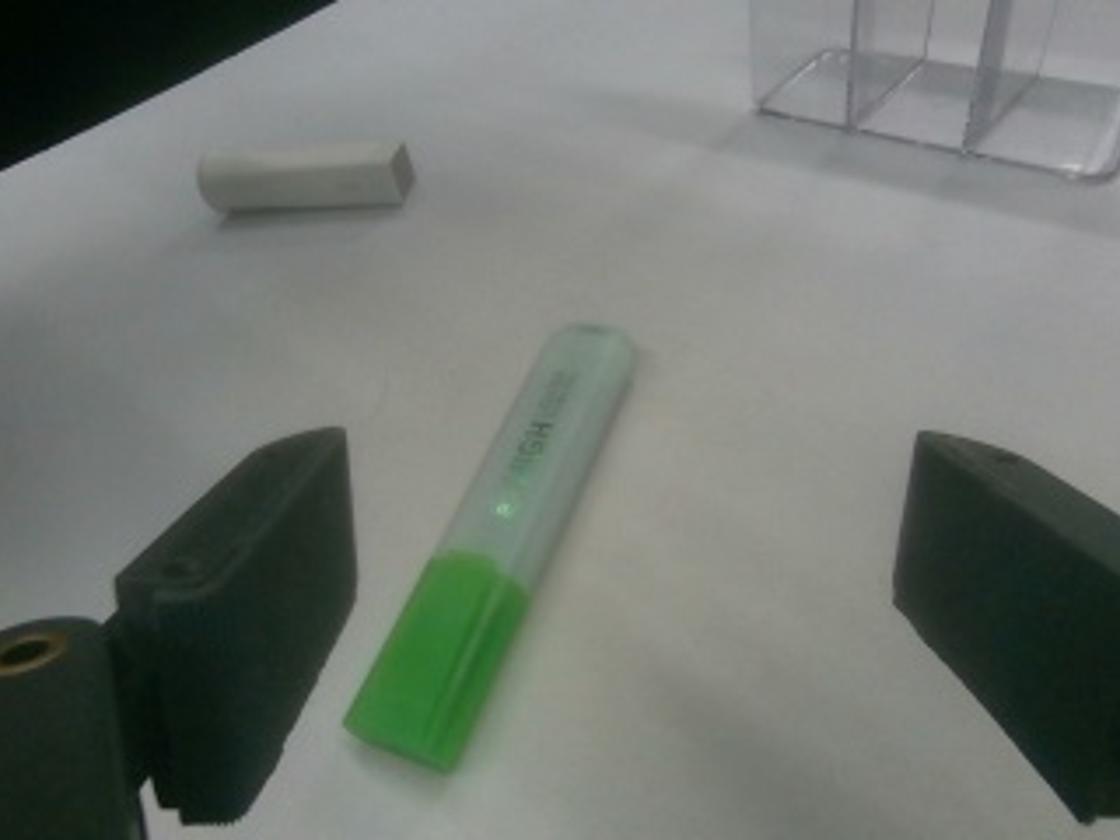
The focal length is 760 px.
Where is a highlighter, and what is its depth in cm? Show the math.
Location: (512, 533)
Opposite edges: (456, 519), (547, 564)
Apparent size = √((547 − 456)² + (564 − 519)²) = 102 px
Physical size ≈ 2.3 cm
Depth = focal length × physical size ÷ apparent size = 760 × 2.3 ÷ 102 = 17.1 cm
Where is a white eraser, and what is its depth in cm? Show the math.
Location: (306, 173)
Opposite edges: (197, 183), (414, 172)
Apparent size = √((414 − 197)² + (183 − 172)²) = 217 px
Physical size ≈ 9.3 cm
Depth = focal length × physical size ÷ apparent size = 760 × 9.3 ÷ 217 = 32.6 cm
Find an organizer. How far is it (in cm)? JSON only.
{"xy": [971, 68], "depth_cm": 23.1}
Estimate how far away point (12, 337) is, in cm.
29.7
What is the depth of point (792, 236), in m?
0.24
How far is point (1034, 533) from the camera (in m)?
0.07
